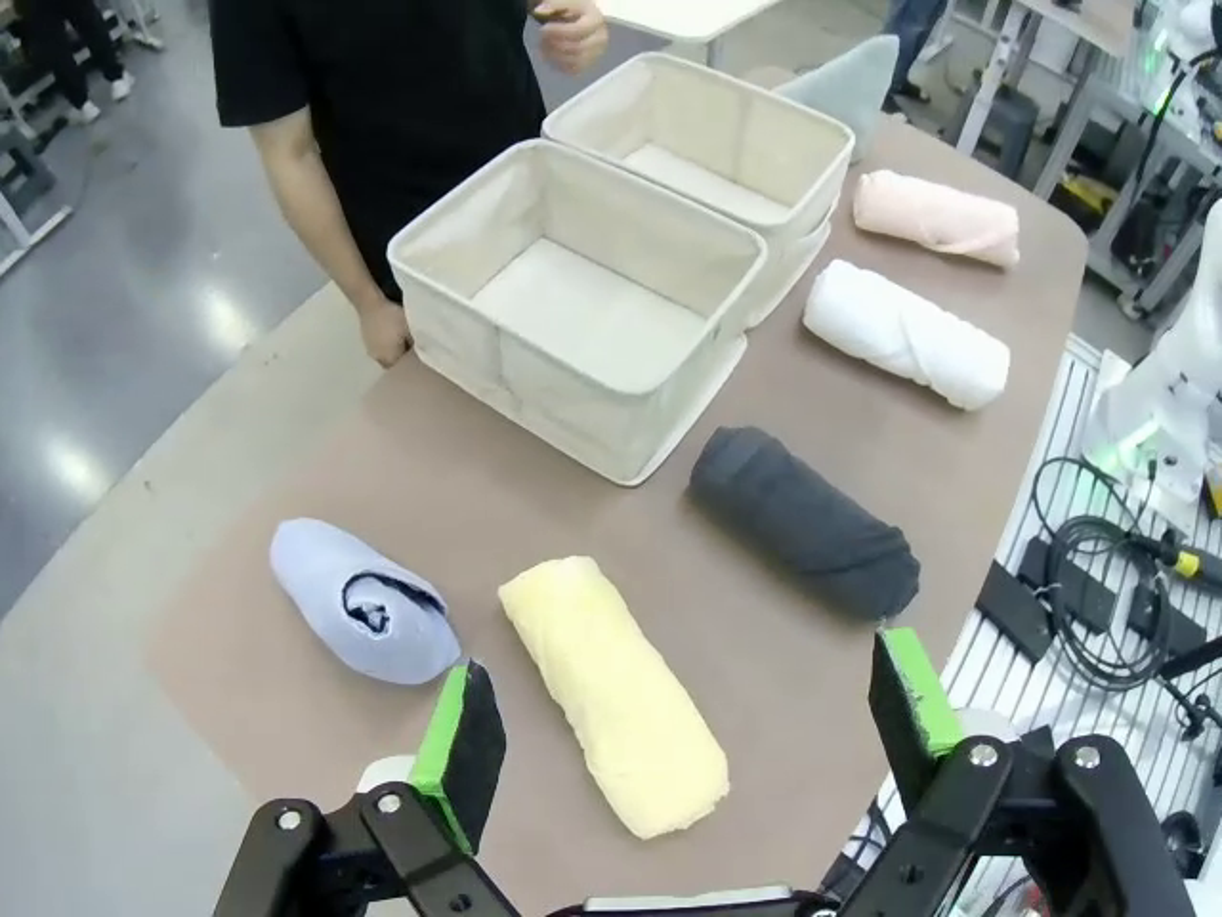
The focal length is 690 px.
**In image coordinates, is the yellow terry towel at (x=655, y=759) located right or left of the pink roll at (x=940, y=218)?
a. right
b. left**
b

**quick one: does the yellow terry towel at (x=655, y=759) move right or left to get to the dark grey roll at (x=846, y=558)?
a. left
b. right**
b

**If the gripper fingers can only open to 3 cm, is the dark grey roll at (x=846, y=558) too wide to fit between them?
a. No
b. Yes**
b

